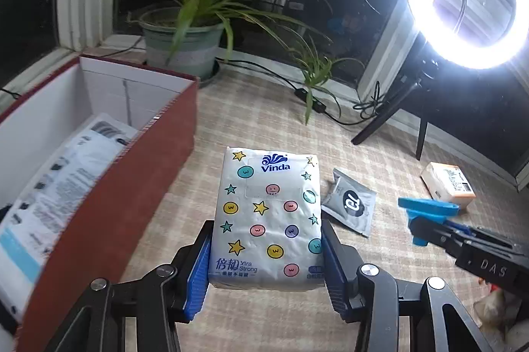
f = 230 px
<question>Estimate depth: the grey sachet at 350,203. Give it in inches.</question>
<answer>The depth is 11 inches.</answer>
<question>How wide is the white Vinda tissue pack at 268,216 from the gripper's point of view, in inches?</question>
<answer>I'd say 2 inches.</answer>
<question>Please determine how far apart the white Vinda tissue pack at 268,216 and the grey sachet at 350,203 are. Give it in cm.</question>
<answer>Just about 21 centimeters.</answer>
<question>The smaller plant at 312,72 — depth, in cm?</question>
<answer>Roughly 36 centimeters.</answer>
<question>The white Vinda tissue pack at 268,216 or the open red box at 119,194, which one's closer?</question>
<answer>I'd say the white Vinda tissue pack.</answer>
